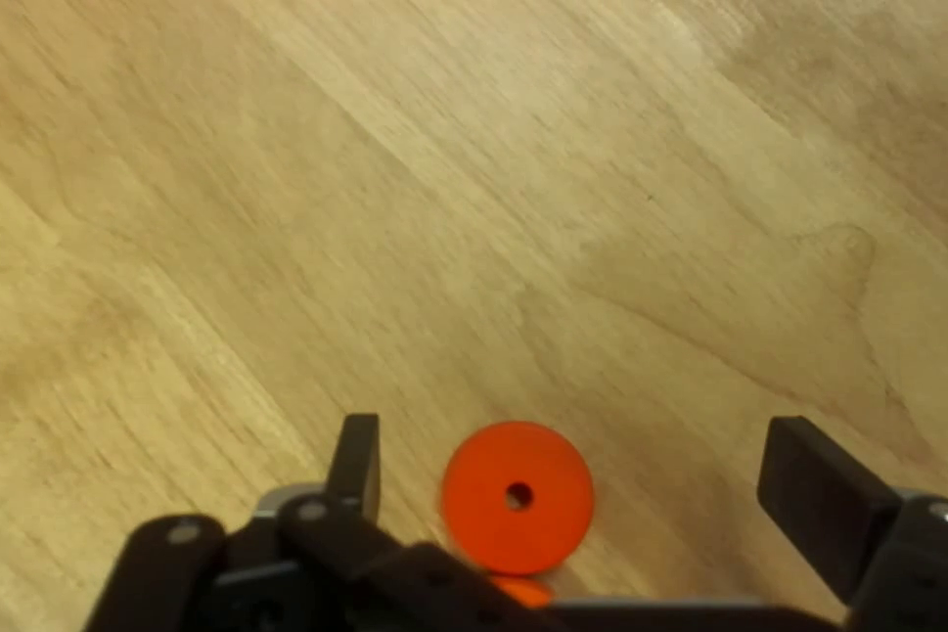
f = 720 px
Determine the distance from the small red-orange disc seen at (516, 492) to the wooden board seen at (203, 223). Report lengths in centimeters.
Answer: 10.7
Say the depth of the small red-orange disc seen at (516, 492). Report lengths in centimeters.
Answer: 17.9
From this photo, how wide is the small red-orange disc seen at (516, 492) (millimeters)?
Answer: 36
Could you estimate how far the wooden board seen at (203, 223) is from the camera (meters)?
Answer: 0.188
